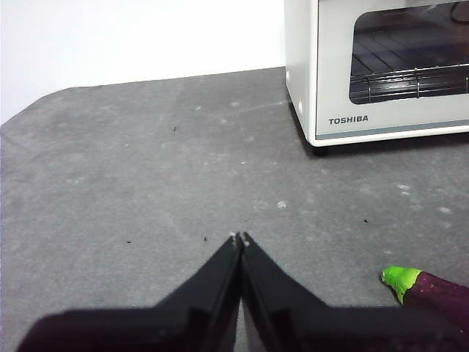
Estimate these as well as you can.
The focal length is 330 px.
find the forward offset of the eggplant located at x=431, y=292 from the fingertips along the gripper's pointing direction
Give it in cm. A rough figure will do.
6 cm.
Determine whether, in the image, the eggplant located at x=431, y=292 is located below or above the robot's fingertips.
Below.
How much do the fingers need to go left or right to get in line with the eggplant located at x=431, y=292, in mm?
119 mm right.
